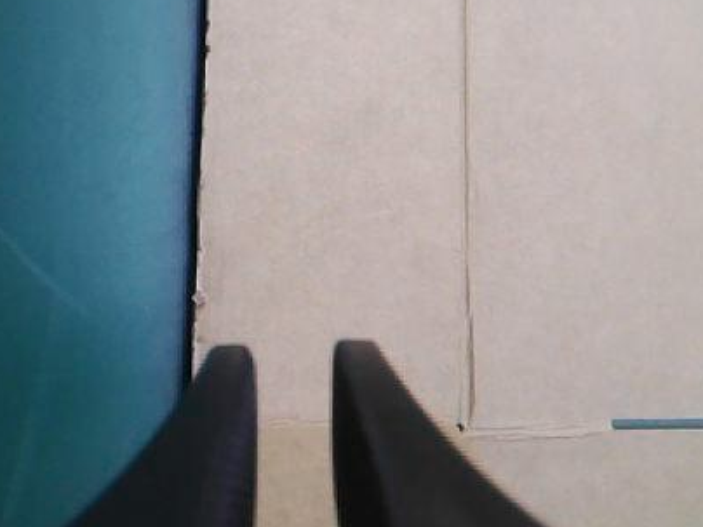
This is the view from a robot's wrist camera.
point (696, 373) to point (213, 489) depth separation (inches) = 11.0
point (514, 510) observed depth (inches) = 3.2
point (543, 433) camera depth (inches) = 13.2
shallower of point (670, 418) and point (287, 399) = point (287, 399)
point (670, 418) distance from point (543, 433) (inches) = 2.3
